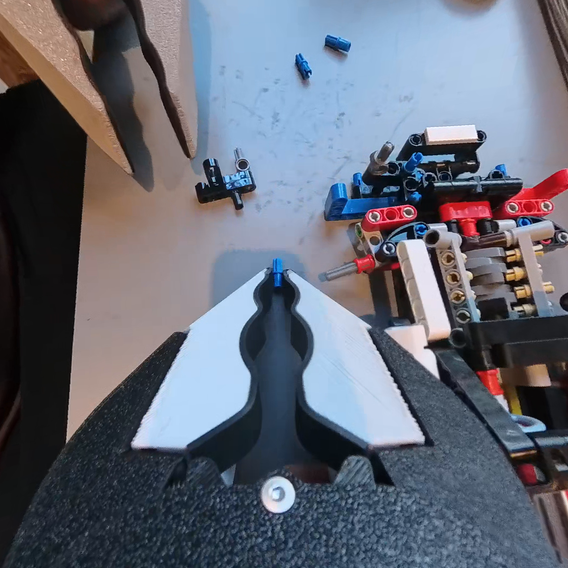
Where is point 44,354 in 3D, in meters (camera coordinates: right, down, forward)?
(-0.179, 0.053, 0.217)

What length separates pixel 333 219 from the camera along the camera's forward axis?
163 millimetres

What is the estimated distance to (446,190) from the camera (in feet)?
0.43

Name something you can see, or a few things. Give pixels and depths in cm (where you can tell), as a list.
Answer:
- blue pin [277, 277]
- lego model [471, 240]: 13.2 cm

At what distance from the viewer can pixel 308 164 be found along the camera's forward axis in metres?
0.17

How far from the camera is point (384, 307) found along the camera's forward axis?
0.15m

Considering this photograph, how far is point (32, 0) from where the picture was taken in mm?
107

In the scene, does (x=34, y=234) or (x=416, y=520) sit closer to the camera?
(x=416, y=520)

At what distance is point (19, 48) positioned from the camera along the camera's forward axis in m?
0.11

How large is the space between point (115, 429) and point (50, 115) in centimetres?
31.7

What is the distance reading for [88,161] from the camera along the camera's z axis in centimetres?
16.7

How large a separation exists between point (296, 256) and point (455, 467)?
0.383ft

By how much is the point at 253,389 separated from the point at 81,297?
12.1 centimetres

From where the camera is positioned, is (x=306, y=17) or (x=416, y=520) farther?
(x=306, y=17)

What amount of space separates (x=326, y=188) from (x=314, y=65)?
8.1cm

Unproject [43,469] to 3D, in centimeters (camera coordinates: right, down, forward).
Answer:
(-16.8, 13.0, 19.7)

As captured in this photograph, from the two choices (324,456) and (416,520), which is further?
(324,456)

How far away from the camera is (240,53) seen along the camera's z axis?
19.0cm
